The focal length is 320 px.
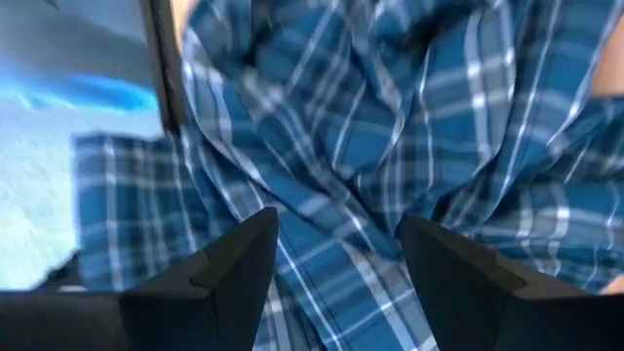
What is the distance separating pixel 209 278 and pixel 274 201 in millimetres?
109

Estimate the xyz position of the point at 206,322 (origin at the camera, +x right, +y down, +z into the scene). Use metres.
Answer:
(-0.017, 0.024, 0.052)

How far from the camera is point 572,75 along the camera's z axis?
0.16 meters

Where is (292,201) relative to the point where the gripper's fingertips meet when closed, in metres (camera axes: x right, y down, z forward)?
(-0.020, -0.006, 0.056)

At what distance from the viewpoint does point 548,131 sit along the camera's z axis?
0.541 feet

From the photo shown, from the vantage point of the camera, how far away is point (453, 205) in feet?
0.61

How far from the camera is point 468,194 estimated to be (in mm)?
184

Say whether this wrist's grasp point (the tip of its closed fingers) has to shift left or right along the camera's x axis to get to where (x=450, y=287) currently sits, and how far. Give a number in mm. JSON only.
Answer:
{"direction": "right", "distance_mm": 24}

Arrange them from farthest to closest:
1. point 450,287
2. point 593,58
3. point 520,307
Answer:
point 593,58
point 450,287
point 520,307

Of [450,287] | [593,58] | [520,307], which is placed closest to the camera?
[520,307]

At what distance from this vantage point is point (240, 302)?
69 millimetres

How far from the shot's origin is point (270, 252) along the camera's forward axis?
95mm

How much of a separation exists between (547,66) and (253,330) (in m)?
0.19

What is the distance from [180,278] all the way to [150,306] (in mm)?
25

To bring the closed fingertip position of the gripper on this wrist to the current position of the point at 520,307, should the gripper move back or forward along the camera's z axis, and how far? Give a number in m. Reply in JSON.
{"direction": "back", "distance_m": 0.054}

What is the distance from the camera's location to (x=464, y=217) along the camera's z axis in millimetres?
184

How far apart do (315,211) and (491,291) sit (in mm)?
108

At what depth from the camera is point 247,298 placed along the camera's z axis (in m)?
0.07

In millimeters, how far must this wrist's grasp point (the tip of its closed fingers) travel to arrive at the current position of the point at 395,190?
81

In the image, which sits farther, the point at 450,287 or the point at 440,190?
the point at 440,190

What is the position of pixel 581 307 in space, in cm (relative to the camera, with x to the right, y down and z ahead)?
(3.9, 1.9, 4.5)

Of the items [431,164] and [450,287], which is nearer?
[450,287]

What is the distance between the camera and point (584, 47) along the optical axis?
0.16 m

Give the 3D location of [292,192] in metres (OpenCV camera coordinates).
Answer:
(-0.009, 0.008, 0.165)

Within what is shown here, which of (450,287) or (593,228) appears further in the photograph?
(593,228)

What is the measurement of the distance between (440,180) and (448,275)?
0.10m

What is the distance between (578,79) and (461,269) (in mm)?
152
